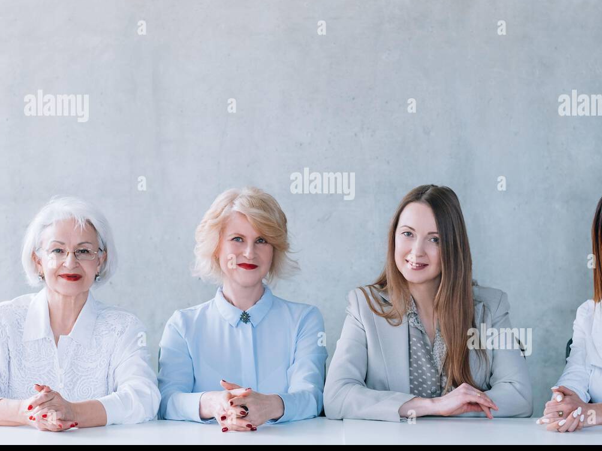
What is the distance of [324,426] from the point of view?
2375 mm

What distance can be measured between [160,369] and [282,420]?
0.55m

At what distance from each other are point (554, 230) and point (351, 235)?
1.03m

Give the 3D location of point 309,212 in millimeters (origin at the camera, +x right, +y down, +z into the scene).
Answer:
(45, -67, 3689)

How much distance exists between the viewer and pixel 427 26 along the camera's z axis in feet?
11.9

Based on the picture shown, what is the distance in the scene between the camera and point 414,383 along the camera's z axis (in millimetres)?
2691

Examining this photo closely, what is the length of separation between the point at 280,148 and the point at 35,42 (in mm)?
1360

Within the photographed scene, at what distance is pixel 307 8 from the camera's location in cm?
365

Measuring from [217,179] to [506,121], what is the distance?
4.85 feet

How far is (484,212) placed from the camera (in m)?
3.63

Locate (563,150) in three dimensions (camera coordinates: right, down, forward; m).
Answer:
(1.32, -0.38, 3.61)

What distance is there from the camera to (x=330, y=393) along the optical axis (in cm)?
255

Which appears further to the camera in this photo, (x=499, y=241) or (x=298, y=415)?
(x=499, y=241)

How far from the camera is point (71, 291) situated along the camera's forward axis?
2.63 m

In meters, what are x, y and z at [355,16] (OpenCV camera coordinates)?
(0.28, -1.05, 3.64)

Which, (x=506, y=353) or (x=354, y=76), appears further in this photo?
(x=354, y=76)

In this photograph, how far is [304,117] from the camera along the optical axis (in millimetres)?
3654

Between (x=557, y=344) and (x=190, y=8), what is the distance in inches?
99.4

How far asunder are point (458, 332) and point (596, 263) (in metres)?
0.71

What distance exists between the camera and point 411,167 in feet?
11.9

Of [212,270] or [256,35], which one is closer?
[212,270]
